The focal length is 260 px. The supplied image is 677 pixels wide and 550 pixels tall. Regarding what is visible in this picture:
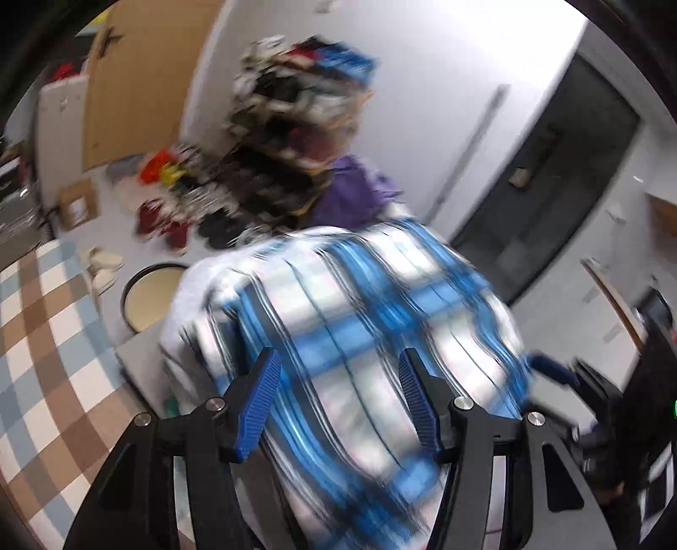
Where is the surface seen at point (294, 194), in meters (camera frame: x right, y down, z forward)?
(-0.196, -0.435, 1.139)

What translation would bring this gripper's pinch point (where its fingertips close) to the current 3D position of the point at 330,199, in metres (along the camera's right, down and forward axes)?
(-0.027, -0.405, 0.914)

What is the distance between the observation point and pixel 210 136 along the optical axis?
5.061 feet

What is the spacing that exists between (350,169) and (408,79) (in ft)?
1.701

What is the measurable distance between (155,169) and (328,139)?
3.558 feet

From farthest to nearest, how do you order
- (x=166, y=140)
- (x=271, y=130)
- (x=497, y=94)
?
(x=166, y=140)
(x=271, y=130)
(x=497, y=94)

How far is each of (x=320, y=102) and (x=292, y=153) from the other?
27.3 cm

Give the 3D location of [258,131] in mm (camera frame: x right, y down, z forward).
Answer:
(-383, -764, 1057)

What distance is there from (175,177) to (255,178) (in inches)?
19.30

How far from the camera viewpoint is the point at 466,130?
32.90 inches

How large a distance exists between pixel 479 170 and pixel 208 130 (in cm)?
183.0

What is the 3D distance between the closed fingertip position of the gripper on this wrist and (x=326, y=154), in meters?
1.059

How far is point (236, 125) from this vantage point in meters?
1.079

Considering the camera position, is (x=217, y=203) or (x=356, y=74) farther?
(x=217, y=203)

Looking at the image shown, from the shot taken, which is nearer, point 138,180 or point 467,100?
point 467,100

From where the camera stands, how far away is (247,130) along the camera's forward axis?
1069 mm

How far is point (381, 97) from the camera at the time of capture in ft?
3.024

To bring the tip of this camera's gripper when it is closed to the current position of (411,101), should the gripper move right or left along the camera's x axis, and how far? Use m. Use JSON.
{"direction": "right", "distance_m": 0.322}

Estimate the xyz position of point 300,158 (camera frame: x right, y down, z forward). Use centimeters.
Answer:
(-15.8, -56.3, 101.6)

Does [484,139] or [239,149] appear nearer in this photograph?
[484,139]

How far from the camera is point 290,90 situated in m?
0.857

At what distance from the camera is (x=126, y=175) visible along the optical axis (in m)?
1.097

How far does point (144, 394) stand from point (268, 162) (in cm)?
121.8

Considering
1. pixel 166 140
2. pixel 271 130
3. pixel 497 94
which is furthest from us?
pixel 166 140

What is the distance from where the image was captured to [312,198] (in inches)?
44.75

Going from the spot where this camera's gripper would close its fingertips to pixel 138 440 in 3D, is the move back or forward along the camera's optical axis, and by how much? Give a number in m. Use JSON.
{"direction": "back", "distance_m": 0.080}

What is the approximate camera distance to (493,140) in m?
0.804
